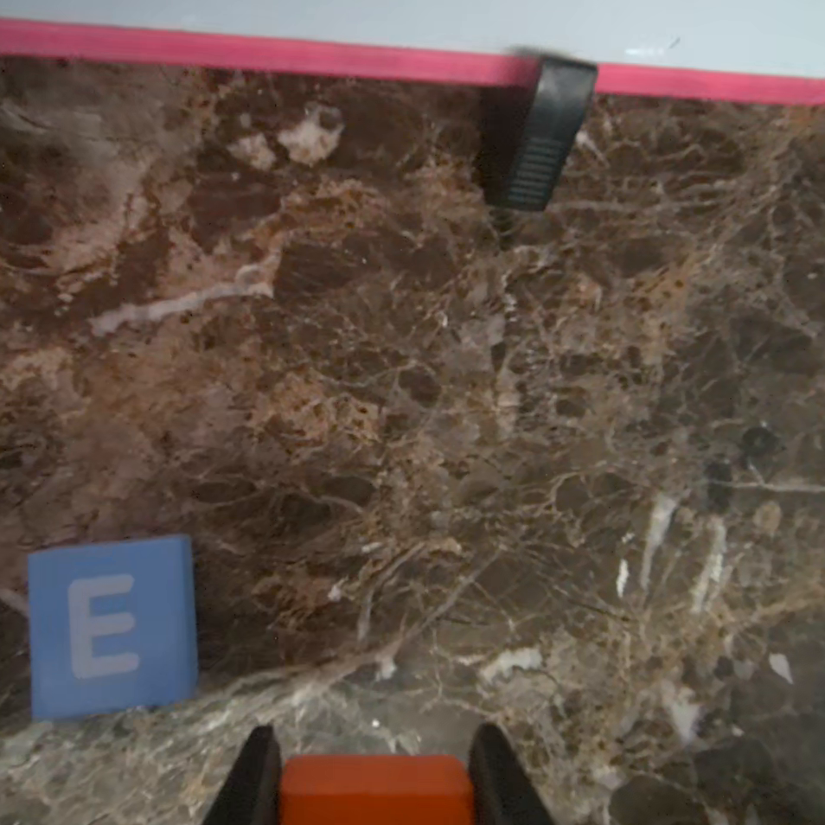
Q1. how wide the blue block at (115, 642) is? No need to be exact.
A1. about 31 mm

